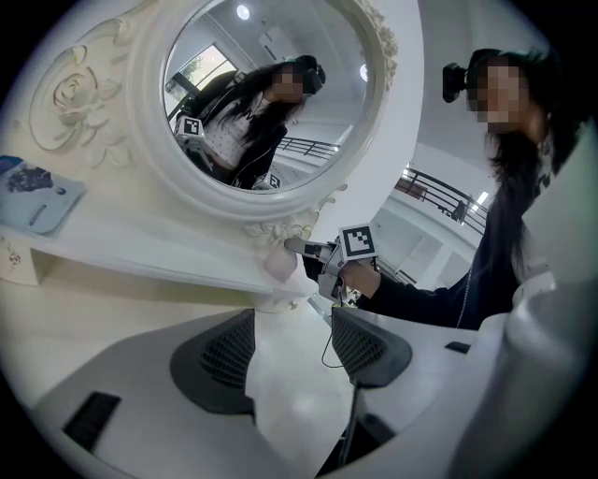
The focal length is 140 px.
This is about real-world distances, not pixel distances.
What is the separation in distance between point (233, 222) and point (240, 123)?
0.618ft

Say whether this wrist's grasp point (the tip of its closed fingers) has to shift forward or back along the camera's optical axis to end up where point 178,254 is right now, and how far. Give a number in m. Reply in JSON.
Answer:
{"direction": "forward", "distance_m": 0.050}

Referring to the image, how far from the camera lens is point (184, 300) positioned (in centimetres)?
18.9

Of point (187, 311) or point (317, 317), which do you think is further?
point (317, 317)

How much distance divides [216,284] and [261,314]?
0.182 meters

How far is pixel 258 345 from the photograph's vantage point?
225 millimetres

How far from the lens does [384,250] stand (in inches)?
153.69

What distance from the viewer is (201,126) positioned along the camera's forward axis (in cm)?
16.6

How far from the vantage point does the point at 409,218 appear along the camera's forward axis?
2279 mm

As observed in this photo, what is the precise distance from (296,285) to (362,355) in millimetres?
317

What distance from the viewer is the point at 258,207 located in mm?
270

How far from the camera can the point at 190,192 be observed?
17.3 cm

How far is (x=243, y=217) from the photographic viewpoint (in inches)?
10.26

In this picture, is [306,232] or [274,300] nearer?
[274,300]

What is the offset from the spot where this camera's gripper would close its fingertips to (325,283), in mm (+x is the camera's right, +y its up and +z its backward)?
(49, -35, -161)

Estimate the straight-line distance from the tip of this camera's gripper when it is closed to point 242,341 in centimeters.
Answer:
5.7

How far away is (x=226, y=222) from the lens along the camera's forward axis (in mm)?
251

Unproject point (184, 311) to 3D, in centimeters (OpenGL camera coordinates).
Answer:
(-18.0, -11.6, -17.7)

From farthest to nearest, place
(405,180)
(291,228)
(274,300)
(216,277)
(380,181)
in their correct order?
(405,180), (380,181), (291,228), (274,300), (216,277)

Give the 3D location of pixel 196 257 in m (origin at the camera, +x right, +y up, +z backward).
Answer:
(-0.148, -0.028, -0.183)

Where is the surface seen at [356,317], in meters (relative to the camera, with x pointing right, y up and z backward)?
(0.035, -0.046, -0.072)

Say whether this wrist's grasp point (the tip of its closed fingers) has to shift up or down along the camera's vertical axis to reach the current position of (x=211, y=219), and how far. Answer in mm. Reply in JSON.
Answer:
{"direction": "up", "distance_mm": 88}

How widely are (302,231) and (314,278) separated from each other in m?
0.151

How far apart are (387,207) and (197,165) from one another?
321.8 cm

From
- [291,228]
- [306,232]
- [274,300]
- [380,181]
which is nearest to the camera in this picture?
[274,300]

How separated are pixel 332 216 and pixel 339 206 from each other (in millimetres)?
45

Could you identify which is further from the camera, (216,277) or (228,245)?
(228,245)
